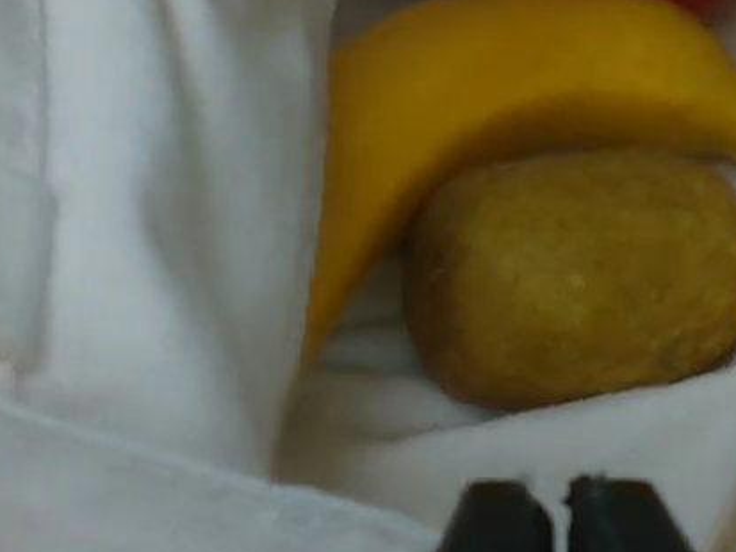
Operator: What is the distance between the camera and the banana at (544, 61) in centimetres?
Robot: about 30.4 centimetres
Operator: Compare the depth of the spot at pixel (170, 191) and the spot at pixel (569, 228). Which is farther?
Robot: the spot at pixel (569, 228)
Operator: How far does the spot at pixel (339, 194) lie from the point of view of this shot in centimetres?
Robot: about 29.3 centimetres
Operator: Is the spot at pixel (658, 130) at less than 10 centimetres from the camera? Reply YES or NO.
Robot: NO
